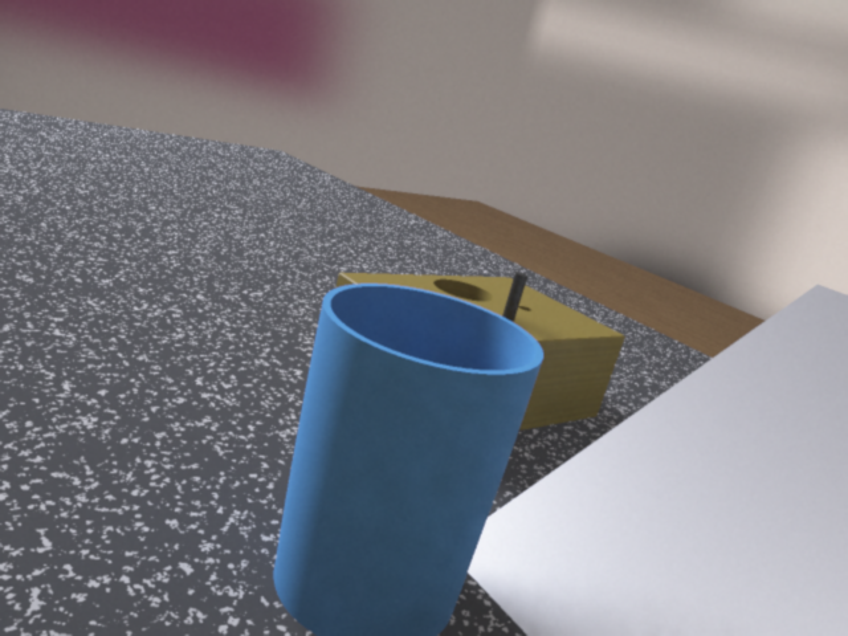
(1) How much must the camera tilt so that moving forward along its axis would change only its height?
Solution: 72°.
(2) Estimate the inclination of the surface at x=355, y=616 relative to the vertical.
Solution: 2°.
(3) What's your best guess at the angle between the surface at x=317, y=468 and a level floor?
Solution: 88°.
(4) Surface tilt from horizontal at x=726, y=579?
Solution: 28°.
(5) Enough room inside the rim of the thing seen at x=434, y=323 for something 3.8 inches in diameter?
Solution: No.
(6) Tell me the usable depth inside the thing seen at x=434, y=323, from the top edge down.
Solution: 2.6 inches.
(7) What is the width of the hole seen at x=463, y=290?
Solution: 1.0 inches.
